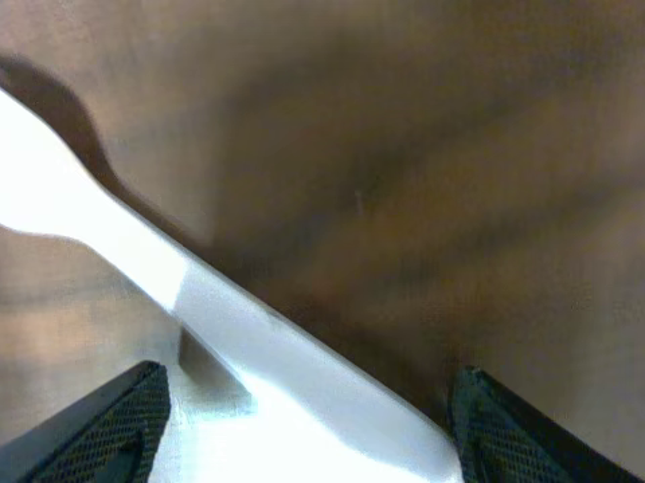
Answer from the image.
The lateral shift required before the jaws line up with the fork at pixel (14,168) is 3 inches left.
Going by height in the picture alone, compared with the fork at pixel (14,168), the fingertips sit lower.
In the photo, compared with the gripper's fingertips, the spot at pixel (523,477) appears lower.
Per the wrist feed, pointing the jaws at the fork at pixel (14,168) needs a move up.
